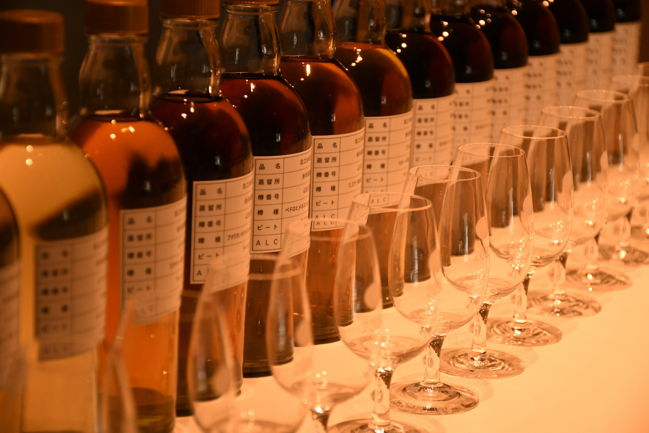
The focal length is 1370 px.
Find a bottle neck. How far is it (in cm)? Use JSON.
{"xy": [115, 76], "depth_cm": 77.3}
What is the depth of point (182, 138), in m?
0.824
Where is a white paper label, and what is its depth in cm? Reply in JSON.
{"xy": [70, 295], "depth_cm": 73.4}
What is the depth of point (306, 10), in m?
0.936
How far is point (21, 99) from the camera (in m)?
0.722
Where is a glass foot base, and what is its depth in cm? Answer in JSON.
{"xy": [431, 398], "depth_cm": 89.7}
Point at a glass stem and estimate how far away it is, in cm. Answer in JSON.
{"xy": [480, 334], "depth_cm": 97.1}
